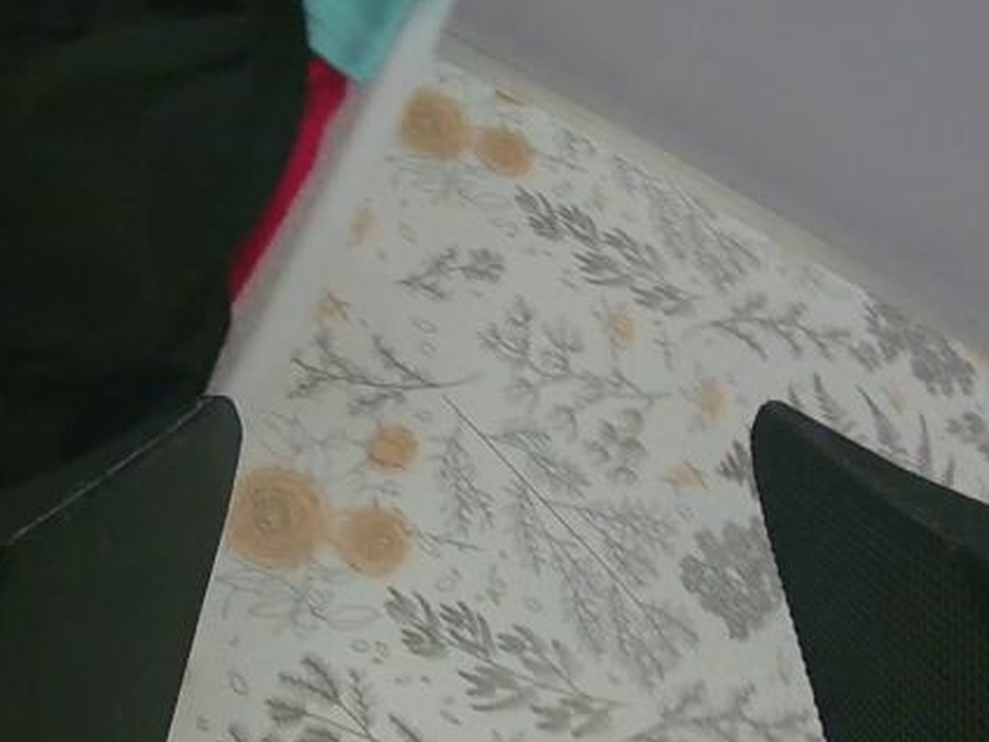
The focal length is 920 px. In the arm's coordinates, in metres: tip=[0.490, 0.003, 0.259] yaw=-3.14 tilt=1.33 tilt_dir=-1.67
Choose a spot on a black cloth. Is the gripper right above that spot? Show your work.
Black cloth: pixel (38, 38)
Where the gripper would land: (247, 598)
Error right in the image ~ -0.109 m
Error up in the image ~ 0.181 m
Image right, in the arm's axes = (cos(yaw), sin(yaw)) = (cos(-3.14), sin(-3.14)) = (-1.000, -0.002)
Image up, in the arm's axes = (-sin(yaw), cos(yaw)) = (0.002, -1.000)
Move = error right * image right + error up * image up = -0.109 * (-1.000, -0.002) + 0.181 * (0.002, -1.000) = (0.109, -0.181) m
New position = tip + move = (0.490, 0.003) + (0.109, -0.181) = (0.599, -0.178) m
Distance to move = sqrt(0.109**2 + (-0.181)**2) = 0.211 m
Lined up (within 0.02 m)? 0.211 >= 0.02, so no
